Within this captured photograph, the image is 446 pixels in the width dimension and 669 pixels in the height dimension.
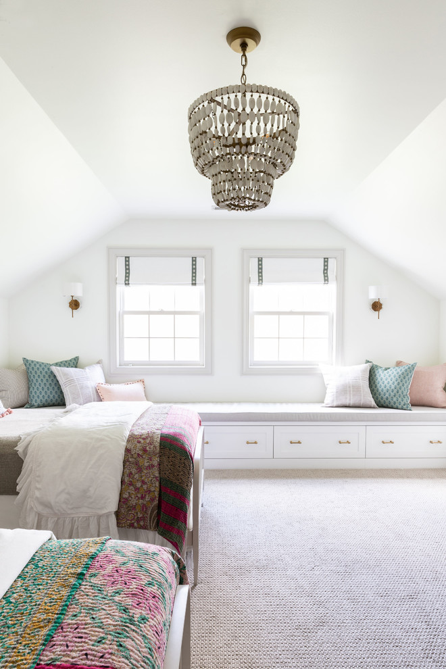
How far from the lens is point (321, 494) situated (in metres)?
3.51

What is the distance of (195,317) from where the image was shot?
473cm

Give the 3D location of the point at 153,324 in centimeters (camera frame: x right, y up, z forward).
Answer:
(-79, 12, 475)

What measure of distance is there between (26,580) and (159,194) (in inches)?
130

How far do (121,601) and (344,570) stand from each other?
1.78 meters

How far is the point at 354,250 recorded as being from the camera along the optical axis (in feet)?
15.4

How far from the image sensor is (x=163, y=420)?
2.78m

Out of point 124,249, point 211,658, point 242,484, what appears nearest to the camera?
point 211,658

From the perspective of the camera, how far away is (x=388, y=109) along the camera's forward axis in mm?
2279

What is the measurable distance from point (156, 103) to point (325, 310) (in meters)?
3.10

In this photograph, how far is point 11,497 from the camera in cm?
237

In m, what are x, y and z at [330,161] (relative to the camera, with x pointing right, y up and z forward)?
(0.77, 1.25, 3.00)

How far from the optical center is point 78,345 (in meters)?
4.60

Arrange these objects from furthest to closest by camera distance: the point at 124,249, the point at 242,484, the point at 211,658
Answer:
the point at 124,249 → the point at 242,484 → the point at 211,658

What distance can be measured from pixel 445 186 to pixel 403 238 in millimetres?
1098

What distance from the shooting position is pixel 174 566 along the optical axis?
1.42m

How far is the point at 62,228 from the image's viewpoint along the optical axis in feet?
12.4

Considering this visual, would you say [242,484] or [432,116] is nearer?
[432,116]

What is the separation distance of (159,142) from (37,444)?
203cm

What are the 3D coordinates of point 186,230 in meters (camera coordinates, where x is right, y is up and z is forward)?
(-0.40, 1.15, 4.63)

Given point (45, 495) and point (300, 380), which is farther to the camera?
point (300, 380)

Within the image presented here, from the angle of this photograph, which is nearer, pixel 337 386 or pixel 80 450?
pixel 80 450

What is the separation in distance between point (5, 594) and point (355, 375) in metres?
3.85
